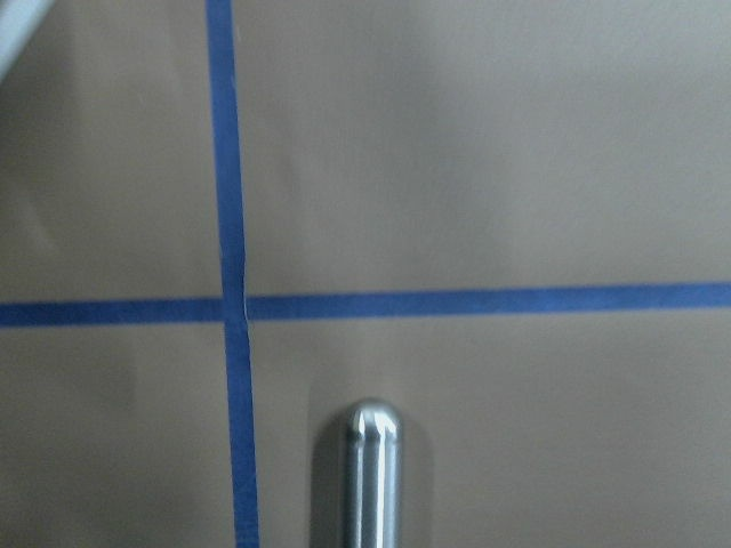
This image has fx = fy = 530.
> depth from camera for the spot at pixel (339, 301)
(A) 0.355 meters
(B) 0.213 meters
B
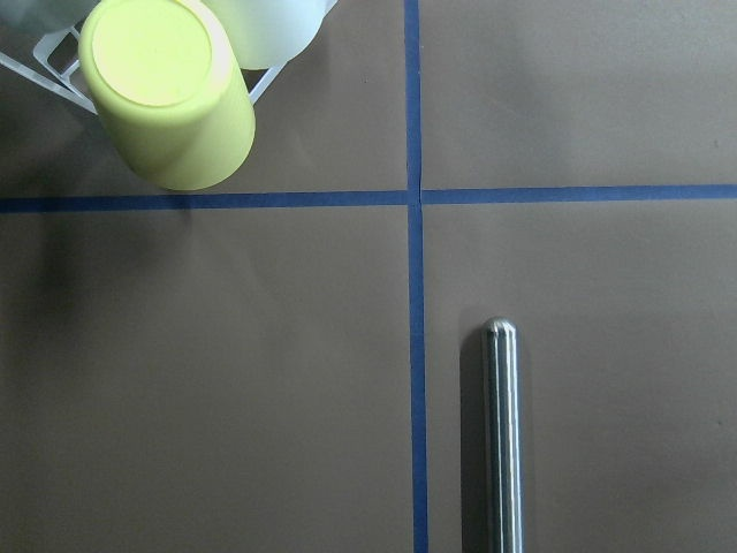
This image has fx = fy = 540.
> depth from camera for the spot at pixel (38, 469)
(A) 1.087 meters
(B) 1.887 meters
(C) 0.626 meters
(D) 0.360 meters
D
